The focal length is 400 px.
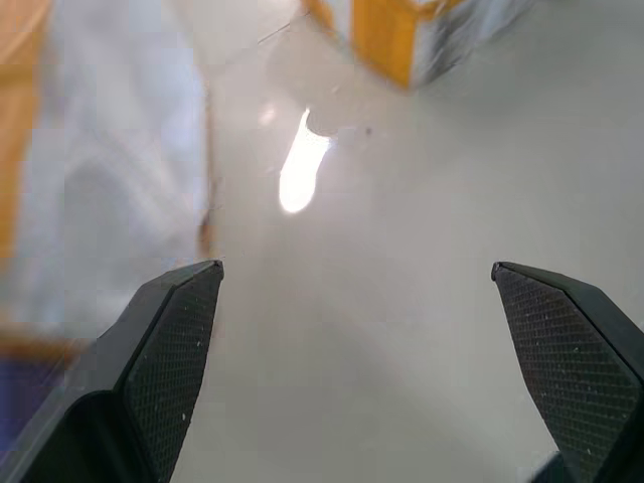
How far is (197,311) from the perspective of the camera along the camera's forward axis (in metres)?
0.087

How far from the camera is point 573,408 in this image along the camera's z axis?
72mm

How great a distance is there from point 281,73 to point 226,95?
0.172 ft

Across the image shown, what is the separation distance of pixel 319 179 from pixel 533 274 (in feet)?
0.786

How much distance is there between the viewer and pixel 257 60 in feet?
1.207

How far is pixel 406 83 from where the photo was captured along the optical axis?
330 millimetres

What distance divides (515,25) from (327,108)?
0.190m

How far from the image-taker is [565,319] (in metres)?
0.075

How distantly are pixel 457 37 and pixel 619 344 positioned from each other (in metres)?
0.312

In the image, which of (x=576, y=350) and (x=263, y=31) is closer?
(x=576, y=350)

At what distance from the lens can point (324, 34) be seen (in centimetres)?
37.0

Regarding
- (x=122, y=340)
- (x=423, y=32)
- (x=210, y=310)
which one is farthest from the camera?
(x=423, y=32)

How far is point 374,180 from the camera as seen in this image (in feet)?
1.028

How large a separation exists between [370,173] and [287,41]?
160 millimetres

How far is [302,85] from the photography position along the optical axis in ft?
1.157

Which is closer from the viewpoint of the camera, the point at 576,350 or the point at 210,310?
the point at 576,350

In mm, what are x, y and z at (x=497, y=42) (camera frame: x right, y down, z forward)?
(159, -180, 357)

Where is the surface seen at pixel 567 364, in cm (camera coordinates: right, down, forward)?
(4.6, 2.3, 7.4)

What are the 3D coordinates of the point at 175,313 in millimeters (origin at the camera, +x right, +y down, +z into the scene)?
(-27, 13, 75)

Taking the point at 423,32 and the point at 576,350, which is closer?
the point at 576,350

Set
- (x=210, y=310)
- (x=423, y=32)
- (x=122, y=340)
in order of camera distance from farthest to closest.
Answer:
(x=423, y=32) → (x=210, y=310) → (x=122, y=340)

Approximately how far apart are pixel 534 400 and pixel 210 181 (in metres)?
0.282

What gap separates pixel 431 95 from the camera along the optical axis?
0.341 metres
